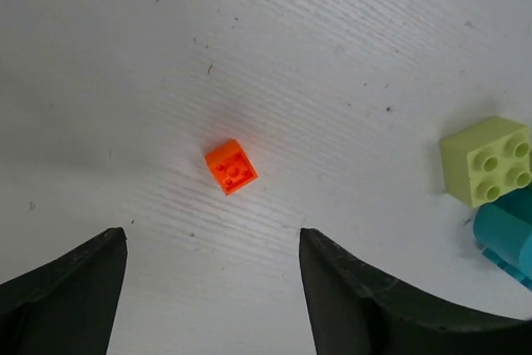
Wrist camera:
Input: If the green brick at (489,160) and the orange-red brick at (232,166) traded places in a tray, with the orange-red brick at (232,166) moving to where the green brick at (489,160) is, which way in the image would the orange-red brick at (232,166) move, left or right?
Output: Right.
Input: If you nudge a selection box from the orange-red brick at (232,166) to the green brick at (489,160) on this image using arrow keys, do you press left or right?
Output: Right.
